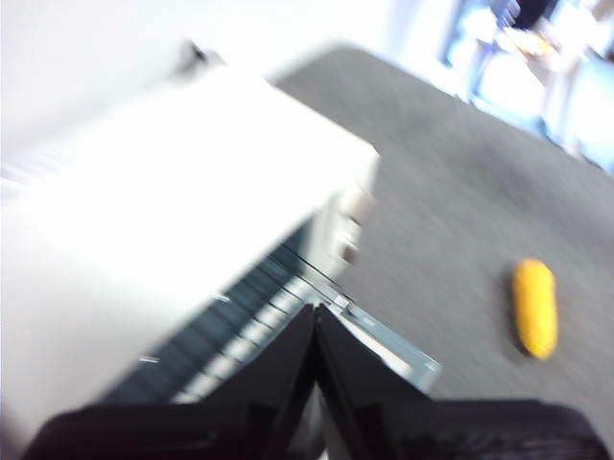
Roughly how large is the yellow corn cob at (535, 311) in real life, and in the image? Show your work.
Physical size ≈ 13.1 cm
Edge pixels: (531, 260), (539, 358)
Apparent size = √((539 − 531)² + (358 − 260)²) = 98 px
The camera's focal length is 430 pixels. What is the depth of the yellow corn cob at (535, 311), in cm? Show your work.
Depth = focal length × physical size / apparent size = 430 × 13.1 / 98 = 57.5 cm
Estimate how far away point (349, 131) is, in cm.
78.0
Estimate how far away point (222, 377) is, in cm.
43.9
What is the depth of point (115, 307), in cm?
29.6
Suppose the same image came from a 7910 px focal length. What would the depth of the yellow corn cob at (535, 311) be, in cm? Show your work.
Depth = focal length × physical size / apparent size = 7910 × 13.1 / 98 = 1057.4 cm
